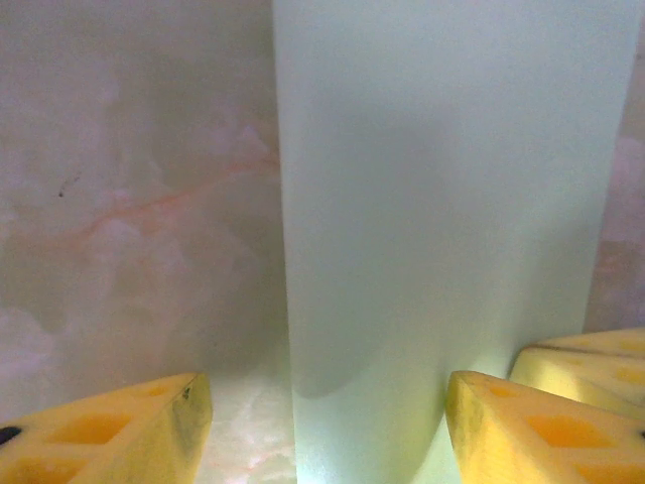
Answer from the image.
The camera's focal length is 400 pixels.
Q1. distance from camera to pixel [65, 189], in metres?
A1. 0.075 m

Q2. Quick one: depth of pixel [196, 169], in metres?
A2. 0.080 m

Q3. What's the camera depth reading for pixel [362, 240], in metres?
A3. 0.089 m

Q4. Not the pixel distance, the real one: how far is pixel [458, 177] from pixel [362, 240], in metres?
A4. 0.027 m

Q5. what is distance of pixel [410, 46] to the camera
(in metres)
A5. 0.082 m

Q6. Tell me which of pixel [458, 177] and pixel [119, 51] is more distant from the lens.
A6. pixel [458, 177]

